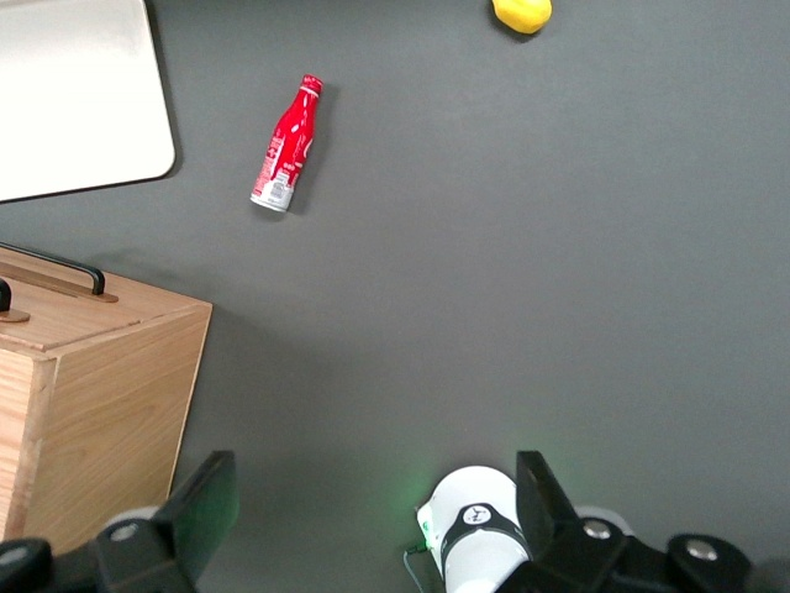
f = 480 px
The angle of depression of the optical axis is 82°.
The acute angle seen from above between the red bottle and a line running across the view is 70°.
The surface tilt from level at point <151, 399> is 89°.
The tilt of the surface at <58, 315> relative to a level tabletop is 90°.
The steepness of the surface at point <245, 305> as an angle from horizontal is 0°.
